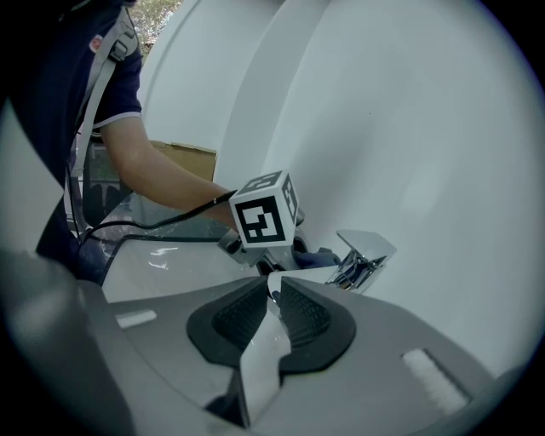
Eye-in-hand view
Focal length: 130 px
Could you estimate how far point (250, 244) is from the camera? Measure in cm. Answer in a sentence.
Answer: In camera coordinates, point (250, 244) has a depth of 14.4 centimetres.
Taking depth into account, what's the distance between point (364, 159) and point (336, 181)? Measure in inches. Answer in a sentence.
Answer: Point (364, 159) and point (336, 181) sit about 2.9 inches from each other.
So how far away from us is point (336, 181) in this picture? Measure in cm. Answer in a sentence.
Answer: In camera coordinates, point (336, 181) has a depth of 26.2 centimetres.
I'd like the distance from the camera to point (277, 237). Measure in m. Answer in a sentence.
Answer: In camera coordinates, point (277, 237) has a depth of 0.130 metres.
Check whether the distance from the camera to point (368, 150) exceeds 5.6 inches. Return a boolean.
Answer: True
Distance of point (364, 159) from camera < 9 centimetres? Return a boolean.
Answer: False
